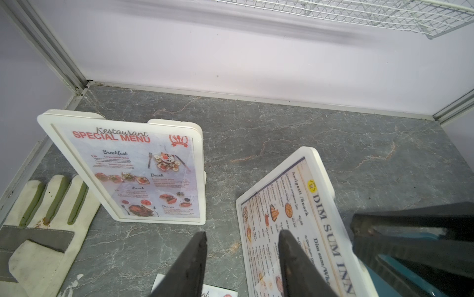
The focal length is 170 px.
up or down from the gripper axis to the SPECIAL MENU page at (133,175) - down
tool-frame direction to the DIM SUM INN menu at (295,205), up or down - down
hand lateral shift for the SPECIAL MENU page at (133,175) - left by 5.7 inches
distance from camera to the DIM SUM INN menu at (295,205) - 7.1 inches
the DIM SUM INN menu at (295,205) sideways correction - right by 2.4 inches
